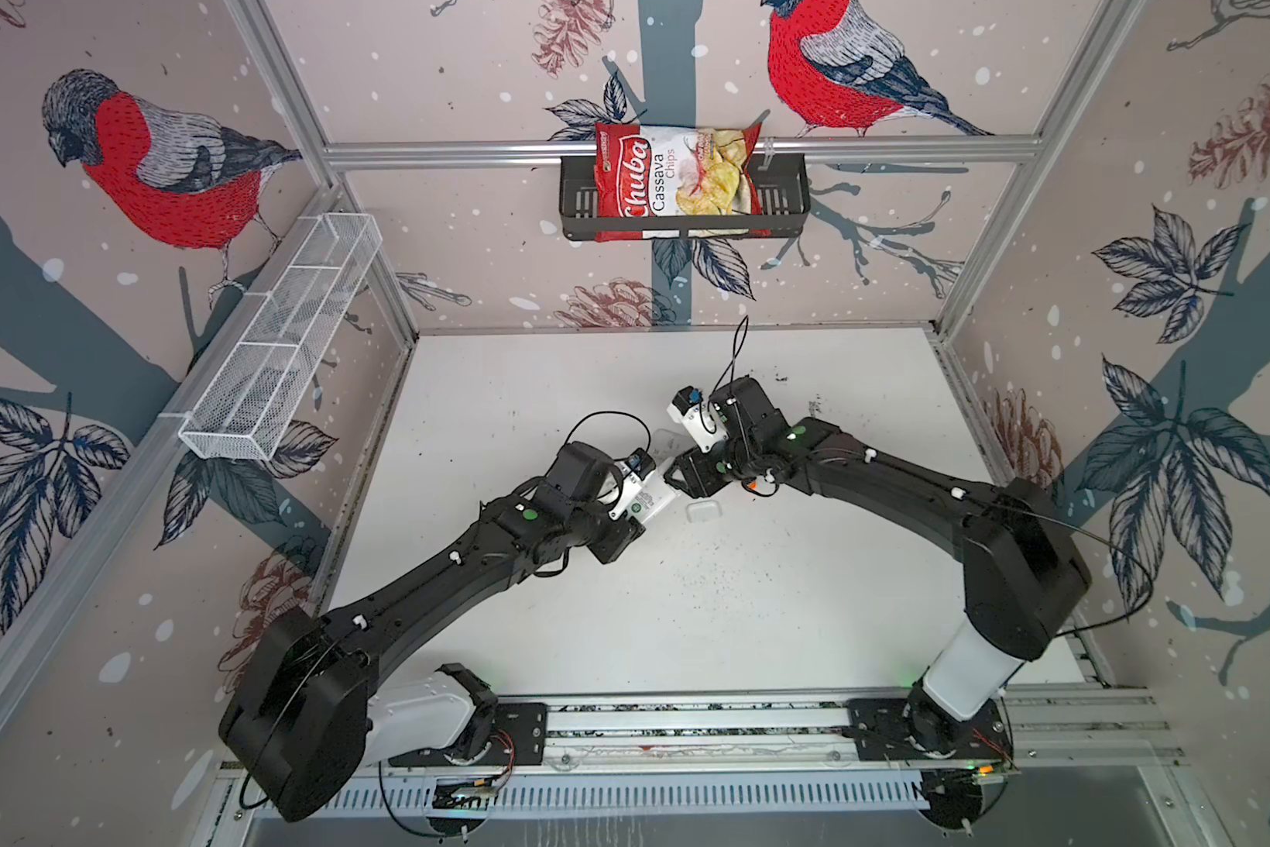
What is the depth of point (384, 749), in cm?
51.2
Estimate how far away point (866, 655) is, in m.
0.813
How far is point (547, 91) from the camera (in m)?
0.906
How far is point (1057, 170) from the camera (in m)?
0.956
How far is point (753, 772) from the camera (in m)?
0.722
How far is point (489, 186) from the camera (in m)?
1.026
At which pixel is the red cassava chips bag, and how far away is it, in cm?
(643, 171), 88.5 cm
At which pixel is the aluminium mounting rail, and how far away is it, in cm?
(1100, 728), 75.3 cm
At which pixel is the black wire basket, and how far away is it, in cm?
(785, 193), 96.0 cm
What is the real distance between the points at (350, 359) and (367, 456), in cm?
18.9
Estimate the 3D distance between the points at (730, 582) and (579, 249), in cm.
68.7
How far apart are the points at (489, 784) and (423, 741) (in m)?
0.195
